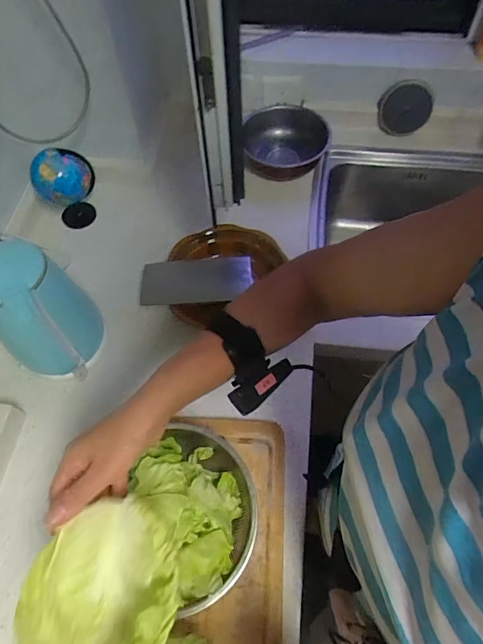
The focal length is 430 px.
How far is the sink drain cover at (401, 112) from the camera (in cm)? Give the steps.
Edge pixels: (377, 108), (432, 108)
Physical size ≈ 12.1 cm
Apparent size = 432 - 377 = 55 px
Distance = focal length * physical size / apparent size = 430 * 12.1 / 55 = 94.6 cm
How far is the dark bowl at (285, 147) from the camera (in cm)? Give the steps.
Edge pixels: (243, 142), (329, 142)
Physical size ≈ 18.7 cm
Apparent size = 329 - 243 = 86 px
Distance = focal length * physical size / apparent size = 430 * 18.7 / 86 = 93.5 cm
